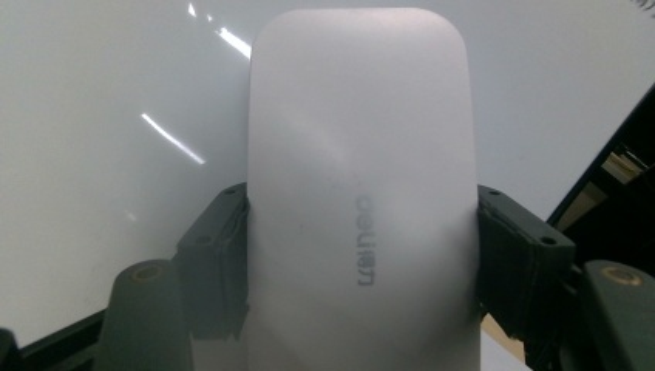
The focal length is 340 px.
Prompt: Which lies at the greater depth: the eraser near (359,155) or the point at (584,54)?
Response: point at (584,54)

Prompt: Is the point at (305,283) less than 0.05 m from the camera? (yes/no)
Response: No

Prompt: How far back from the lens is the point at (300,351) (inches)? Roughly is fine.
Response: 3

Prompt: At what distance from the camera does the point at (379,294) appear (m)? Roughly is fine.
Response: 0.08

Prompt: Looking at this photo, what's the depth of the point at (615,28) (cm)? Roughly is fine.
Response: 12

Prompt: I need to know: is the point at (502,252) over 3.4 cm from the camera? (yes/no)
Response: Yes

